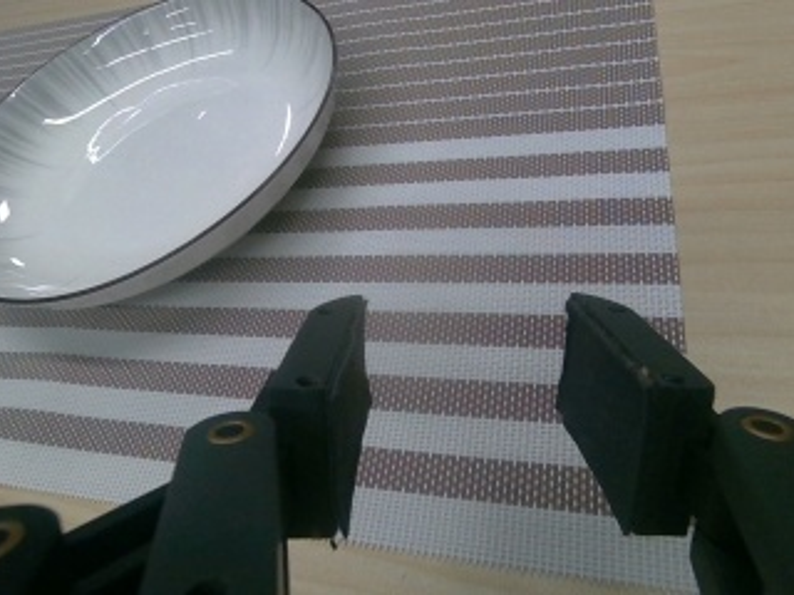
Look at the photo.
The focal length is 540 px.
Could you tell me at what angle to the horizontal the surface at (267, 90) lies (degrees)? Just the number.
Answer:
15
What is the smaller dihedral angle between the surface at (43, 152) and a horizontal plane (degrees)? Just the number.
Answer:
40
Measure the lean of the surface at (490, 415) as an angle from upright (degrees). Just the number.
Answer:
90
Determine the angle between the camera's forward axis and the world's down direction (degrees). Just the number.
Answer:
36
